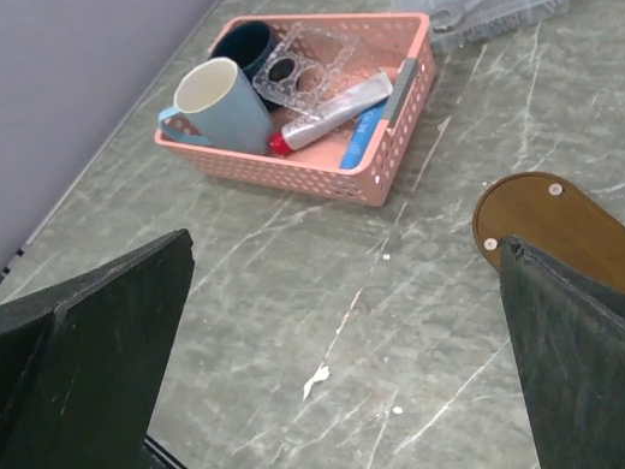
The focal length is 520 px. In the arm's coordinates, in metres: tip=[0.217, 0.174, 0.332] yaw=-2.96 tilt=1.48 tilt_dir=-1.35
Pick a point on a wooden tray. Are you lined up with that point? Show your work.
Wooden tray: pixel (523, 209)
Spot straight below the gripper: (514, 425)
Error right in the image ~ 0.038 m
Error up in the image ~ 0.171 m
Image right, in the arm's axes = (cos(yaw), sin(yaw)) = (cos(-2.96), sin(-2.96)) = (-0.984, -0.181)
Image up, in the arm's axes = (-sin(yaw), cos(yaw)) = (0.181, -0.984)
Move = error right * image right + error up * image up = 0.038 * (-0.984, -0.181) + 0.171 * (0.181, -0.984) = (-0.006, -0.175) m
Goal = tip + move = (0.217, 0.174) + (-0.006, -0.175) = (0.211, -0.001) m
Distance to move = sqrt((-0.006)**2 + (-0.175)**2) = 0.175 m
Lined up (within 0.02 m)? 0.175 >= 0.02, so no
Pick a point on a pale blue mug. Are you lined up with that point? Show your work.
Pale blue mug: pixel (215, 101)
Spot straight below the gripper: (514, 425)
Error right in the image ~ -0.247 m
Error up in the image ~ 0.315 m
Image right, in the arm's axes = (cos(yaw), sin(yaw)) = (cos(-2.96), sin(-2.96)) = (-0.984, -0.181)
Image up, in the arm's axes = (-sin(yaw), cos(yaw)) = (0.181, -0.984)
Move = error right * image right + error up * image up = -0.247 * (-0.984, -0.181) + 0.315 * (0.181, -0.984) = (0.300, -0.265) m
Goal = tip + move = (0.217, 0.174) + (0.300, -0.265) = (0.517, -0.091) m
Distance to move = sqrt(0.300**2 + (-0.265)**2) = 0.400 m
Lined up (within 0.02 m)? 0.400 >= 0.02, so no
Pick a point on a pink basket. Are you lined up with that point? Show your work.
Pink basket: pixel (308, 173)
Spot straight below the gripper: (514, 425)
Error right in the image ~ -0.159 m
Error up in the image ~ 0.236 m
Image right, in the arm's axes = (cos(yaw), sin(yaw)) = (cos(-2.96), sin(-2.96)) = (-0.984, -0.181)
Image up, in the arm's axes = (-sin(yaw), cos(yaw)) = (0.181, -0.984)
Move = error right * image right + error up * image up = -0.159 * (-0.984, -0.181) + 0.236 * (0.181, -0.984) = (0.199, -0.203) m
Goal = tip + move = (0.217, 0.174) + (0.199, -0.203) = (0.416, -0.029) m
Distance to move = sqrt(0.199**2 + (-0.203)**2) = 0.284 m
Lined up (within 0.02 m)? 0.284 >= 0.02, so no
